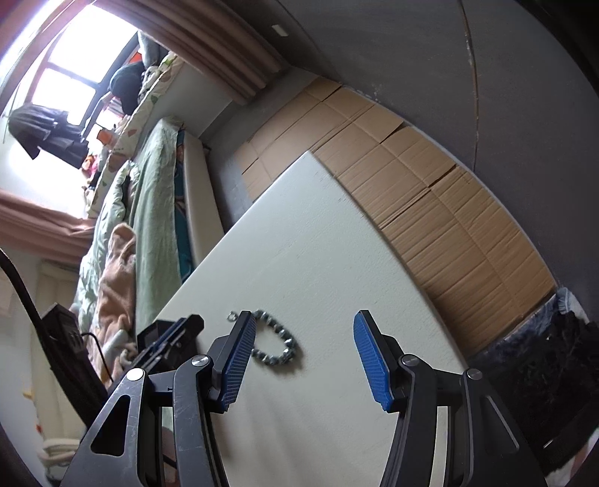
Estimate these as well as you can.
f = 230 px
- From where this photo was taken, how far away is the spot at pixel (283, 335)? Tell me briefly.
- The depth is 20 centimetres.
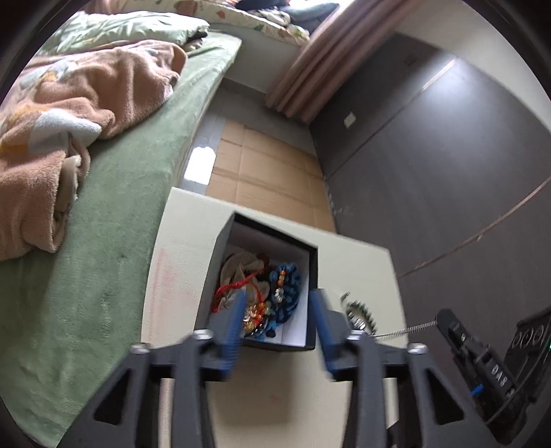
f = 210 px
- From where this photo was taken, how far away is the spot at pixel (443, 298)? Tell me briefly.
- The depth is 53 centimetres.
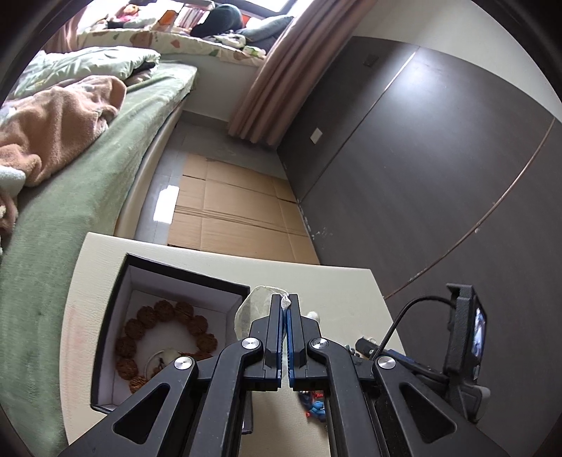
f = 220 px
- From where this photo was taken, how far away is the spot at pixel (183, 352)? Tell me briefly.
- The depth is 15 centimetres.
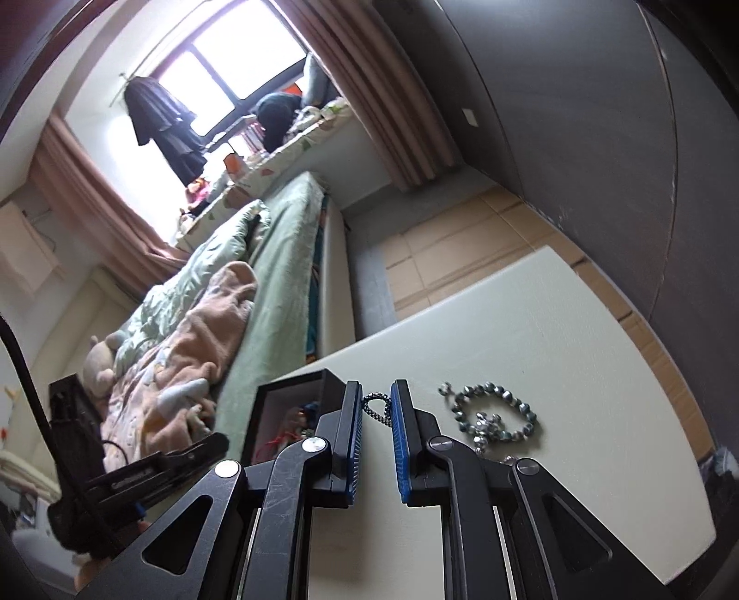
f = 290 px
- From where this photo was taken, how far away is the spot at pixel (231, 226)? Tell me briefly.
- The depth is 88 centimetres.
